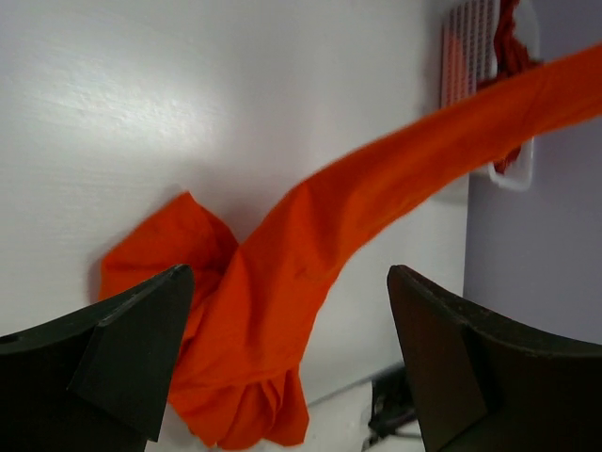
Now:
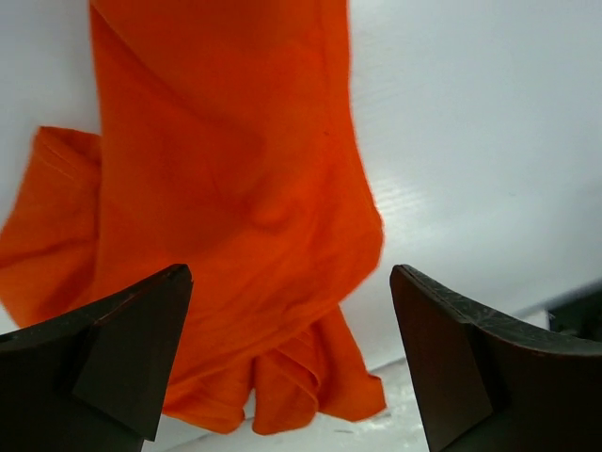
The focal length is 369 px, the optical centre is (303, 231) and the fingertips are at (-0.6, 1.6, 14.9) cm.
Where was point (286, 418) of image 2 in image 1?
[244, 439]
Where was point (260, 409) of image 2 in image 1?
[231, 428]
